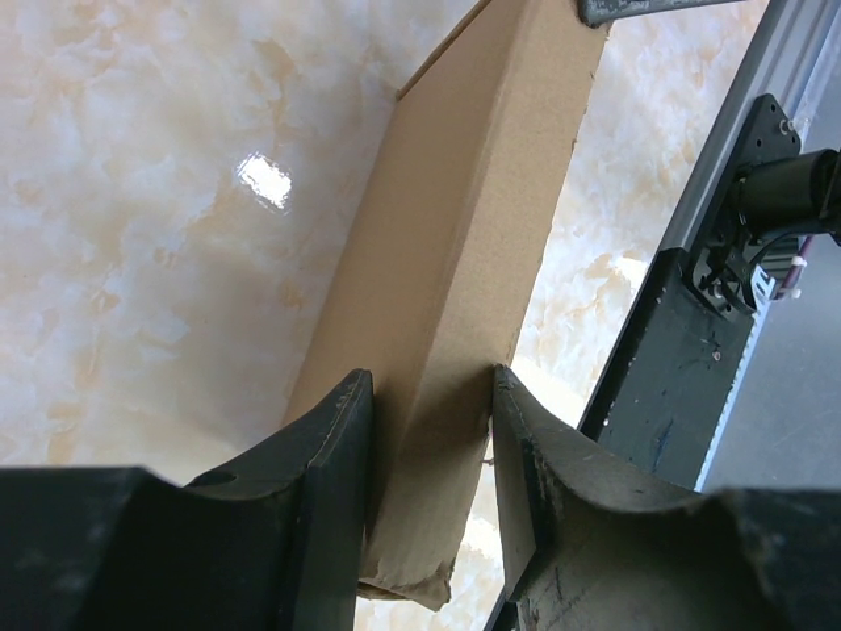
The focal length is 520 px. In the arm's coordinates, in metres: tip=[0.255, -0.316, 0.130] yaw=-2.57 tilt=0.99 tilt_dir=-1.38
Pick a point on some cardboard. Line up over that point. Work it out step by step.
Cardboard: at (427, 301)
Where the gripper would land: (430, 382)
Gap right in the picture: about -0.006 m
Gap up in the picture: about 0.023 m
Picture right, in the arm's axes = (cos(yaw), sin(yaw)) = (cos(-2.57), sin(-2.57)) = (-0.841, -0.541)
Picture up, in the arm's axes = (-sin(yaw), cos(yaw)) = (0.541, -0.841)
Move = gap right * picture right + gap up * picture up = -0.006 * (-0.841, -0.541) + 0.023 * (0.541, -0.841) = (0.017, -0.016) m
New position = tip + move = (0.255, -0.316) + (0.017, -0.016) = (0.272, -0.332) m
Length of the move = sqrt(0.017^2 + (-0.016)^2) = 0.023 m
Lined up before the move (within 0.02 m)? 0.023 >= 0.02, so no
